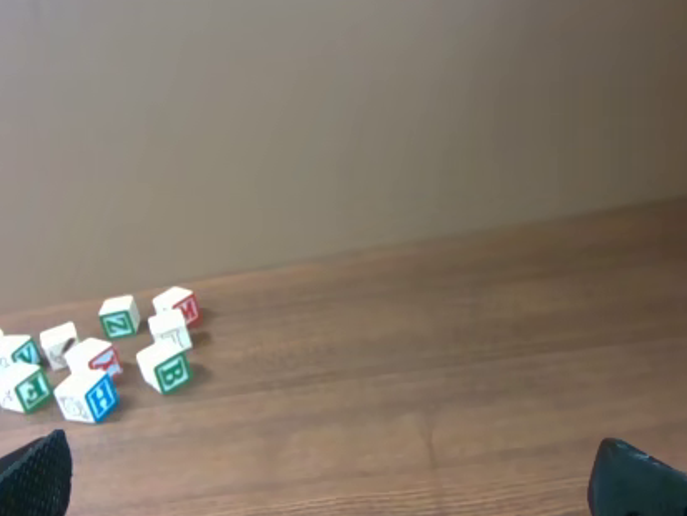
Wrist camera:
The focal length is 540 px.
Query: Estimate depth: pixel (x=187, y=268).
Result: 63.4 cm
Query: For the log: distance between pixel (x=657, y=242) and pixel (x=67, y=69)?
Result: 62.6 cm
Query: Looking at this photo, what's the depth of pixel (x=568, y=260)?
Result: 55.0 cm
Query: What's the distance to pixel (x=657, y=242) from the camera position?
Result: 55.8 cm
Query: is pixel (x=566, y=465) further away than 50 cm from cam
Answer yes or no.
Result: no
